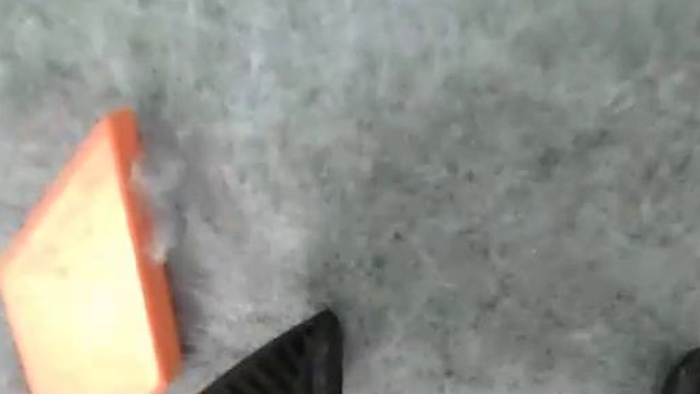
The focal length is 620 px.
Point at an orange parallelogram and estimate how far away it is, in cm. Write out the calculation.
Location: (83, 298)
Opposite edges: (10, 328), (167, 279)
Apparent size = sqrt((167 - 10)**2 + (328 - 279)**2) = 164 px
Physical size ~ 2.9 cm
Distance from the camera = focal length * physical size / apparent size = 620 * 2.9 / 164 = 11.0 cm
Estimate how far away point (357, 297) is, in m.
0.113
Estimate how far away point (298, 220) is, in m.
0.108
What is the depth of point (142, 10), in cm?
9.7
